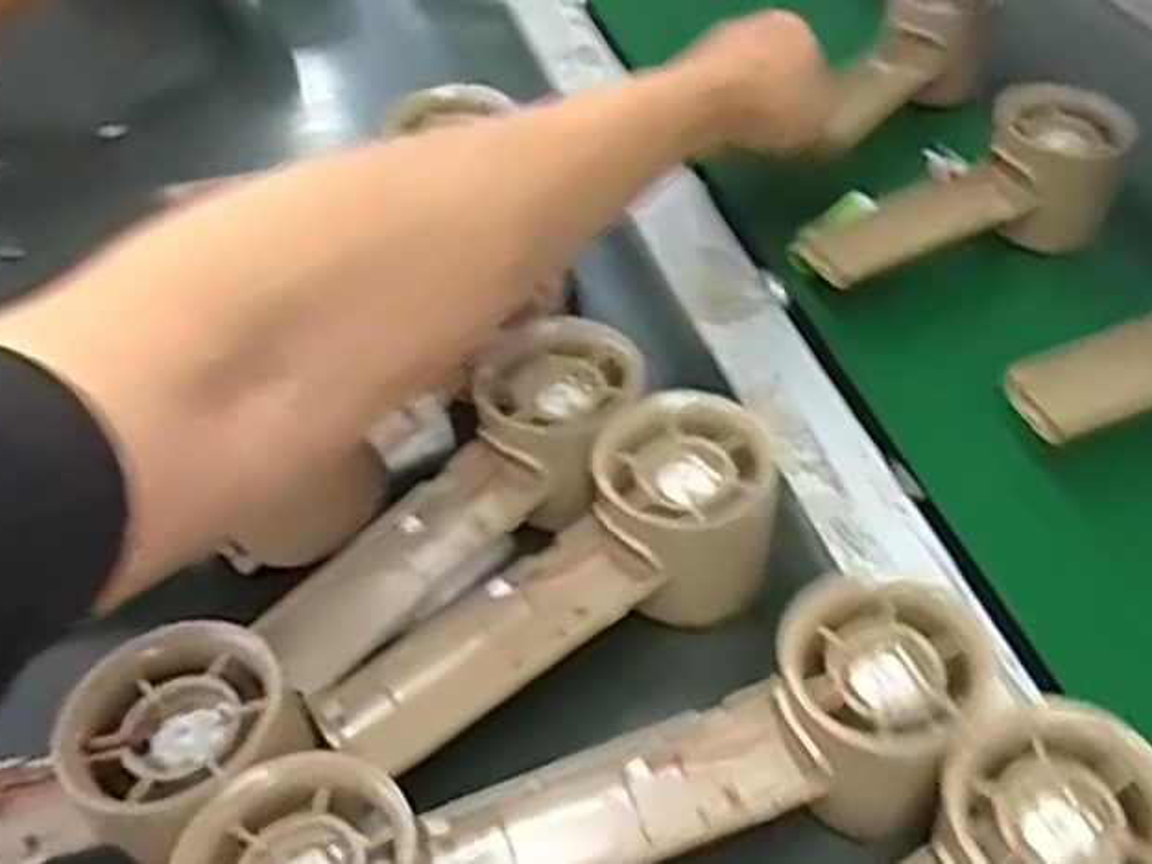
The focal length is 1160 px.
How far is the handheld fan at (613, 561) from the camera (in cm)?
37.2
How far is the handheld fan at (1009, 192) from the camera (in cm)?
51.1
